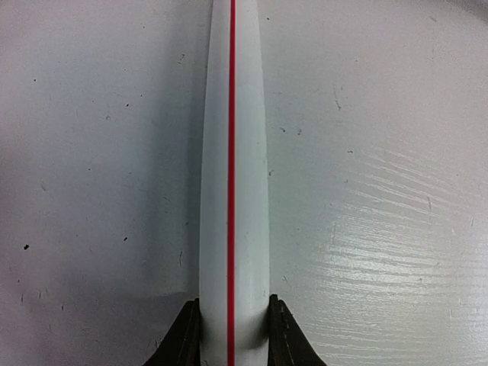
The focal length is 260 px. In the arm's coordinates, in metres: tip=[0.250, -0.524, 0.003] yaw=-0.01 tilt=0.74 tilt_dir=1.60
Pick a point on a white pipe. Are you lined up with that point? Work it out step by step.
White pipe: at (252, 238)
Spot straight below the gripper: (238, 307)
Offset right in the image ≈ 0.006 m
Offset up in the image ≈ 0.029 m
Image right, in the arm's axes = (cos(yaw), sin(yaw)) = (cos(-0.01), sin(-0.01)) = (1.000, -0.010)
Image up, in the arm's axes = (-sin(yaw), cos(yaw)) = (0.010, 1.000)
Move = offset right · image right + offset up · image up = 0.006 · (1.000, -0.010) + 0.029 · (0.010, 1.000) = (0.006, 0.029) m
Goal = tip + move = (0.250, -0.524) + (0.006, 0.029) = (0.256, -0.495) m
Length of the move = √(0.006² + 0.029²) = 0.030 m
Lined up (within 0.02 m)? 0.030 ≥ 0.02, so no
